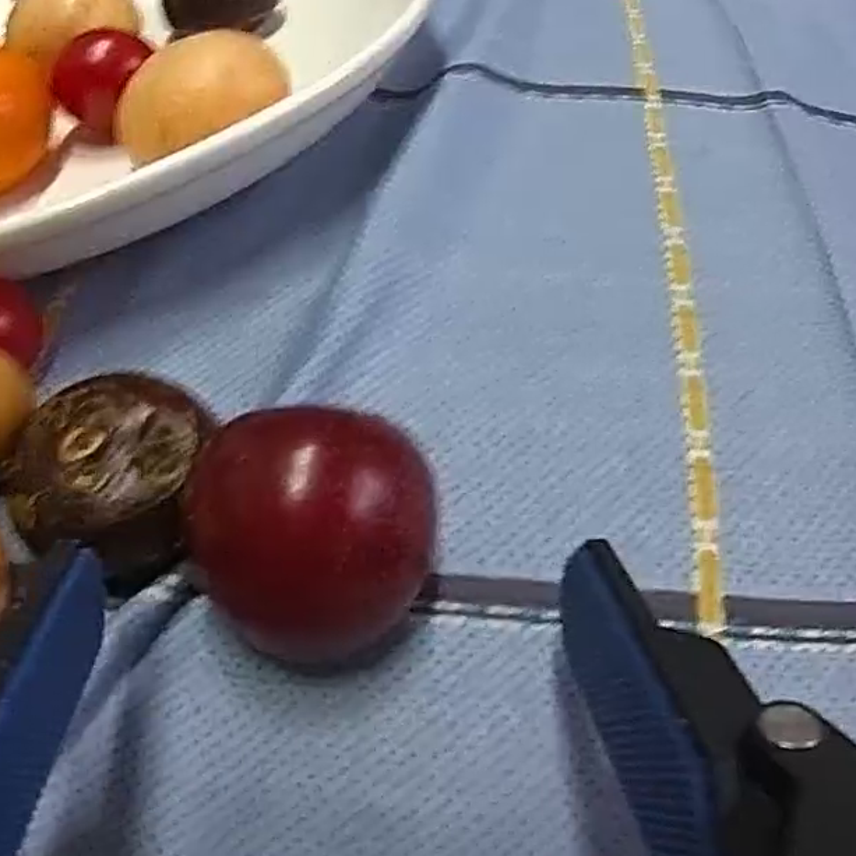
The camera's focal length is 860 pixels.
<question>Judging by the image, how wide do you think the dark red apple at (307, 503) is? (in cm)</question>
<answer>3.7</answer>
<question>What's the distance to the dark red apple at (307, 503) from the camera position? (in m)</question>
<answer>0.121</answer>
